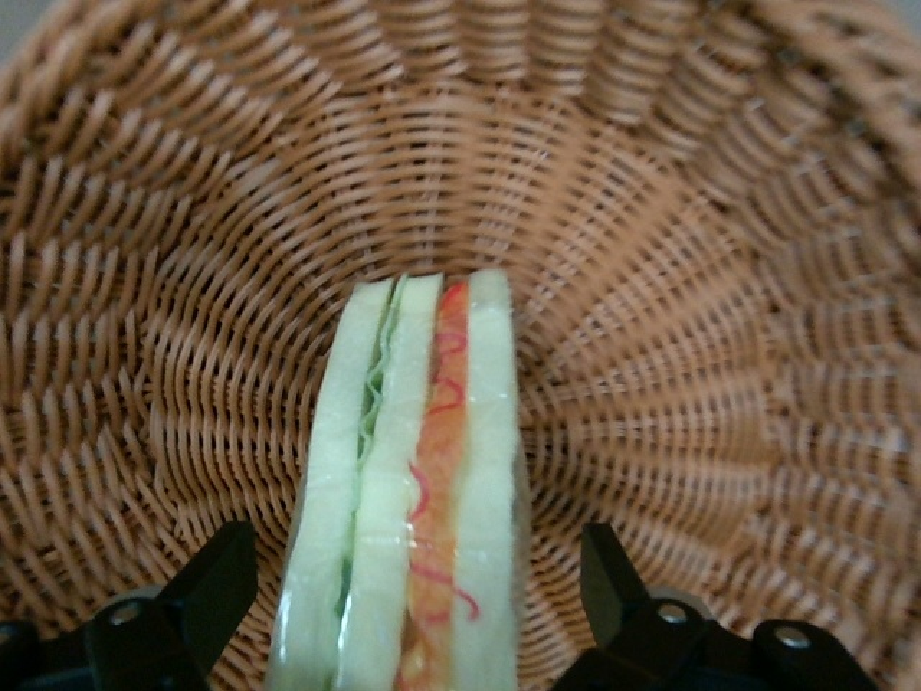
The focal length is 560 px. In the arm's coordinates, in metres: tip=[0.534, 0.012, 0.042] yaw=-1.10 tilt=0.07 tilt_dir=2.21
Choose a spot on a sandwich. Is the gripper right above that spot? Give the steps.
Sandwich: at (418, 488)
Where the gripper would land: (423, 531)
Gap right in the image ≈ 0.004 m
Gap up in the image ≈ 0.028 m
Image right, in the arm's axes = (cos(yaw), sin(yaw)) = (cos(-1.10), sin(-1.10)) = (0.454, -0.891)
Image up, in the arm's axes = (-sin(yaw), cos(yaw)) = (0.891, 0.454)
Move = gap right × image right + gap up × image up = 0.004 × (0.454, -0.891) + 0.028 × (0.891, 0.454) = (0.027, 0.009) m
Goal = tip + move = (0.534, 0.012) + (0.027, 0.009) = (0.561, 0.021) m
Length of the move = √(0.027² + 0.009²) = 0.028 m
Lined up (within 0.02 m)? 0.028 ≥ 0.02, so no
